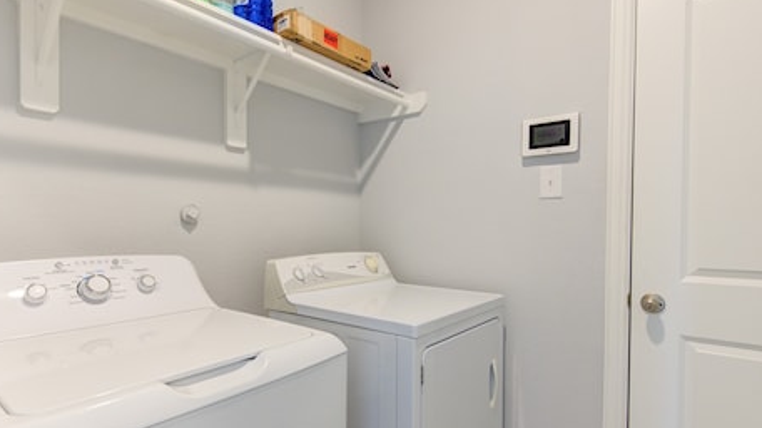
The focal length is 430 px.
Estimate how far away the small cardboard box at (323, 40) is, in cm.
152.6
